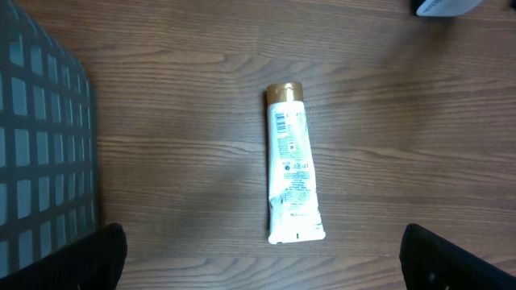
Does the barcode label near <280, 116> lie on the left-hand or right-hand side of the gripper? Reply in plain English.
Relative to the gripper, the barcode label near <280, 116> is on the right.
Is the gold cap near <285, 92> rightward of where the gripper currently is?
Yes.
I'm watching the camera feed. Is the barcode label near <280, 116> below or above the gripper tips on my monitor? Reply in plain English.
The barcode label near <280, 116> appears above the gripper tips in the image.
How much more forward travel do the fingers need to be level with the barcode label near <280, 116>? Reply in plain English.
Projected onto the approach axis, the distance from the fingertips to the barcode label near <280, 116> comes to 24.2 cm.
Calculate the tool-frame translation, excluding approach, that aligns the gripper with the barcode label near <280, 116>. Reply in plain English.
To center the barcode label near <280, 116> on the tool axis, the gripper moves 2.7 cm to the right and 4.0 cm down.
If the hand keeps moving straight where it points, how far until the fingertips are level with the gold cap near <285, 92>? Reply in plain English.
Along the tool axis, the gold cap near <285, 92> sits beyond the tool tip by 25.6 cm.
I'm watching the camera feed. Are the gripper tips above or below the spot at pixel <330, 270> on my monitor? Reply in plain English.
In the picture, the gripper tips are above the spot at pixel <330, 270>.
